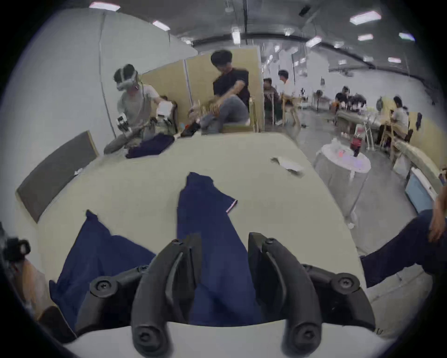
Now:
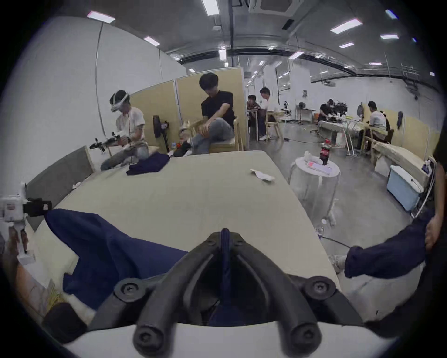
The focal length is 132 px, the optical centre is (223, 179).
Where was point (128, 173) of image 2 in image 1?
[127, 156]
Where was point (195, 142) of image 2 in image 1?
[205, 123]
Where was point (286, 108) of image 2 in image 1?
[302, 95]
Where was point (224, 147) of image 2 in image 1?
[238, 128]
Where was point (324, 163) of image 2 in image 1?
[355, 155]
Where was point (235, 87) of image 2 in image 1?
[250, 65]
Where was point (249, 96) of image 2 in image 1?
[265, 79]
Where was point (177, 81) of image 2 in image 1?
[187, 61]
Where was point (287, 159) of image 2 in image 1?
[304, 146]
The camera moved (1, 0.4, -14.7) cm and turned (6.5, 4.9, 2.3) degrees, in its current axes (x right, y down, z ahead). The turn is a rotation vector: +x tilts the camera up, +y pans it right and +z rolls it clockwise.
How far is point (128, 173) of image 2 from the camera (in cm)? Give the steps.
Match in image 1: (127, 156)
Lens distortion: too large to triangulate
Estimated depth ≈ 86.0 cm
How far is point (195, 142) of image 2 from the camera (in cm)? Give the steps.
Match in image 1: (205, 123)
Lens distortion: small
Corrected for the turn = (205, 123) rotated by (-6.5, -4.9, -2.3) degrees = (192, 140)
Shift in x = 192 − 195 = -3 px, too small to triangulate
Estimated depth ≈ 125.7 cm
